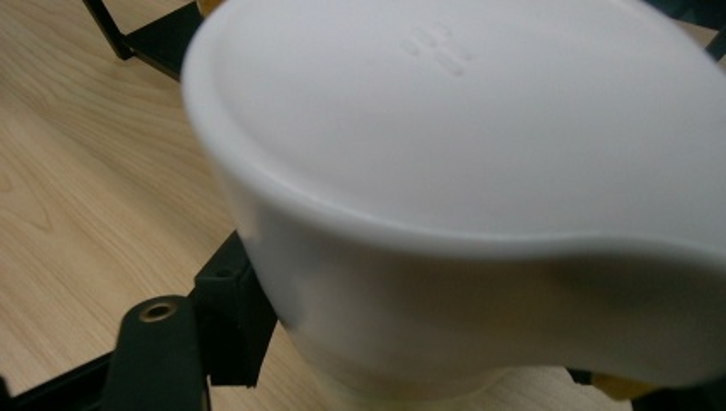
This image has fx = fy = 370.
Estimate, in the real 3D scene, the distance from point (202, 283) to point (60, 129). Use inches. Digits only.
10.8
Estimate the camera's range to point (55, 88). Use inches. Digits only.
11.5
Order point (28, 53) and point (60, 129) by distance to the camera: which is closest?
point (60, 129)
